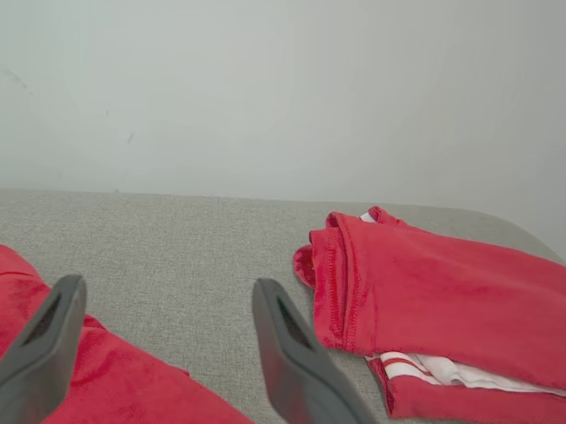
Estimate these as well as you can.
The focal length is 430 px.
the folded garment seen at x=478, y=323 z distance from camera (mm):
298
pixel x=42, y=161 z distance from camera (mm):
593
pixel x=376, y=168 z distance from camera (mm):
677
